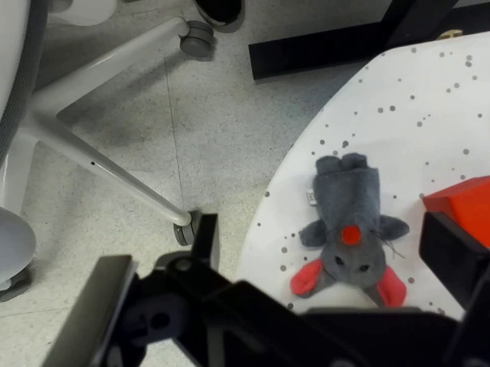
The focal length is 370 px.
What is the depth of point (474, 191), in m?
0.165
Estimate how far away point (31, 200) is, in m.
0.772
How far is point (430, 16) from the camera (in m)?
0.621
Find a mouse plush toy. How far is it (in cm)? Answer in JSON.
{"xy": [350, 231], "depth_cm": 14.8}
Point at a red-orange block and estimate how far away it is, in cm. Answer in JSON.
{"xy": [480, 203], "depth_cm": 16.4}
